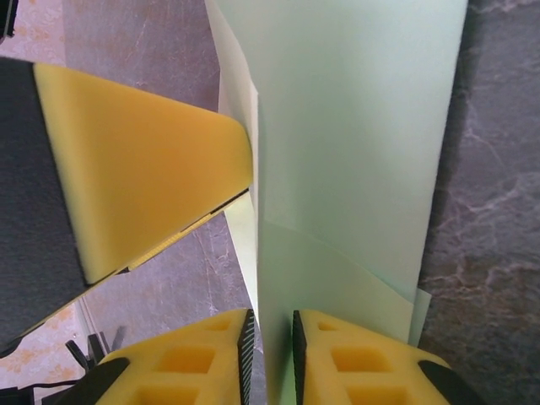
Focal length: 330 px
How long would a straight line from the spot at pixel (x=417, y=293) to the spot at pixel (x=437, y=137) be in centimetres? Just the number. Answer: 3.4
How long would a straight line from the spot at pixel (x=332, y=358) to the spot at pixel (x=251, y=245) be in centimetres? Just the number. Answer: 6.1
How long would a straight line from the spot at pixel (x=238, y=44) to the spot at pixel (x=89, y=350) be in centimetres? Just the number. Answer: 49.6
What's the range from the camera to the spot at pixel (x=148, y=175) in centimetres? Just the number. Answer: 5.8
